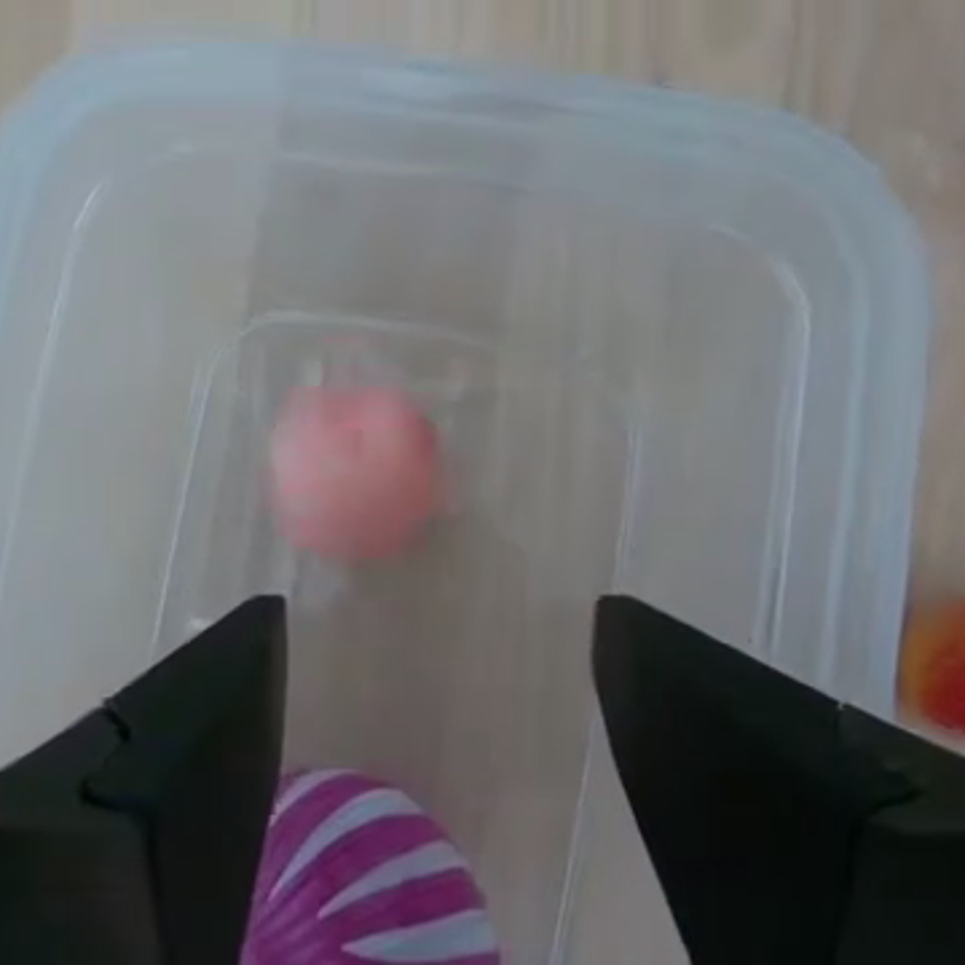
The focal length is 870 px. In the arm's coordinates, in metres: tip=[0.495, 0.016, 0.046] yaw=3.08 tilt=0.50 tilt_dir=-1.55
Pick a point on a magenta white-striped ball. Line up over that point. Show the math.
Magenta white-striped ball: pixel (365, 885)
Spot straight below the gripper: (439, 636)
Gap right in the picture ≈ -0.011 m
Gap up in the picture ≈ -0.031 m
Picture right, in the arm's axes = (cos(yaw), sin(yaw)) = (cos(3.08), sin(3.08)) = (-0.998, 0.062)
Picture up, in the arm's axes = (-sin(yaw), cos(yaw)) = (-0.062, -0.998)
Move = gap right · picture right + gap up · picture up = -0.011 · (-0.998, 0.062) + (-0.031) · (-0.062, -0.998) = (0.013, 0.030) m
New position = tip + move = (0.495, 0.016) + (0.013, 0.030) = (0.508, 0.046) m
Length of the move = √(0.013² + 0.030²) = 0.033 m
Lined up before moving (within 0.02 m)? 0.033 ≥ 0.02, so no
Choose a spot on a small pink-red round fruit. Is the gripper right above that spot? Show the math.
Small pink-red round fruit: pixel (357, 483)
Spot straight below the gripper: (439, 636)
Gap right in the picture ≈ -0.014 m
Gap up in the picture ≈ 0.024 m
Picture right, in the arm's axes = (cos(yaw), sin(yaw)) = (cos(3.08), sin(3.08)) = (-0.998, 0.062)
Picture up, in the arm's axes = (-sin(yaw), cos(yaw)) = (-0.062, -0.998)
Move = gap right · picture right + gap up · picture up = -0.014 · (-0.998, 0.062) + 0.024 · (-0.062, -0.998) = (0.012, -0.025) m
New position = tip + move = (0.495, 0.016) + (0.012, -0.025) = (0.507, -0.009) m
Length of the move = √(0.012² + (-0.025)²) = 0.028 m
Lined up (within 0.02 m)? 0.028 ≥ 0.02, so no
